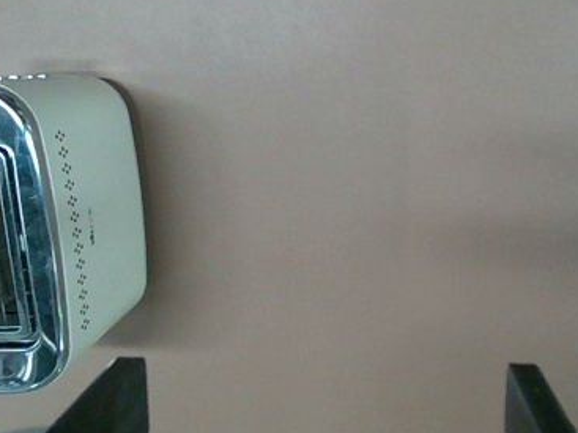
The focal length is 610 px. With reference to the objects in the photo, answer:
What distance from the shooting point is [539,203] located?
0.585 meters

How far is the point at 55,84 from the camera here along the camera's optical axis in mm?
537

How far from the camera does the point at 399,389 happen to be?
663 mm

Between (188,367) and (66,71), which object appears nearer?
(66,71)

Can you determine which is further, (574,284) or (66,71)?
(66,71)

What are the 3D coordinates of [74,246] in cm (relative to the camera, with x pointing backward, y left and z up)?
(-51.7, 17.0, -2.3)

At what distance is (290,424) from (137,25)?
452mm

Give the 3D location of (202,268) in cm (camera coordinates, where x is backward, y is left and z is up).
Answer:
(-66.8, 8.9, -5.4)

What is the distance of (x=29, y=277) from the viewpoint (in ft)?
1.644

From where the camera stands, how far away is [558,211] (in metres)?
0.584

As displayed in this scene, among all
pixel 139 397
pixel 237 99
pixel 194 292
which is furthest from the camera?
pixel 194 292

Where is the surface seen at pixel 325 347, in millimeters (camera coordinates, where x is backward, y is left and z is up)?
(-666, -40, -139)

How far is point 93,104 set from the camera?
565 mm

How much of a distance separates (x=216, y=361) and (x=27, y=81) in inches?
13.67

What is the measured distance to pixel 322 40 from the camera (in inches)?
23.00

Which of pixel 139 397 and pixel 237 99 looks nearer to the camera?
pixel 139 397

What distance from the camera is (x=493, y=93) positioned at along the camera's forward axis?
22.31 inches

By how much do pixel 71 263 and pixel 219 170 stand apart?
0.181 meters

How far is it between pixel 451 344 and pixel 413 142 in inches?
8.58

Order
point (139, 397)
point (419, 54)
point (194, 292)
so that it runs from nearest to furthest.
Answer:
1. point (139, 397)
2. point (419, 54)
3. point (194, 292)

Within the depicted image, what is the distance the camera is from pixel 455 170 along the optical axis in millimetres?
592

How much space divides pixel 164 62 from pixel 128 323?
0.286 m

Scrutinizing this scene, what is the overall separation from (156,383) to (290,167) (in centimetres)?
28.9
